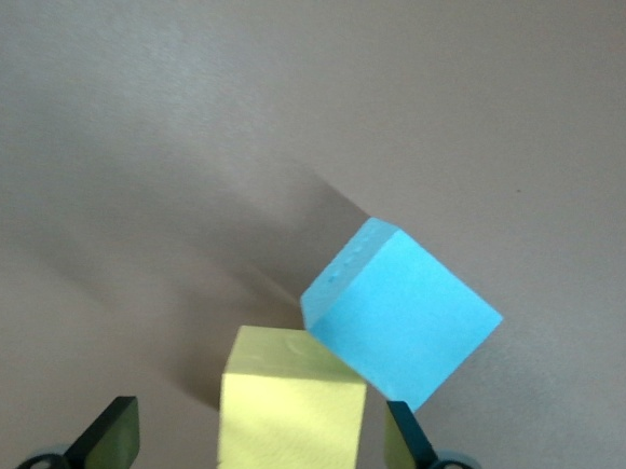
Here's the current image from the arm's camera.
Depth-wise, along the approach, the light blue block at (386, 306) lies in front of the fingers by 12 millimetres.
From the end effector fingertips to the yellow block at (290, 399) it is 18 millimetres.
To bring the tool in line with the light blue block at (386, 306), nudge it right.
To face the light blue block at (386, 306) head-on, the arm should shift in its camera frame up.
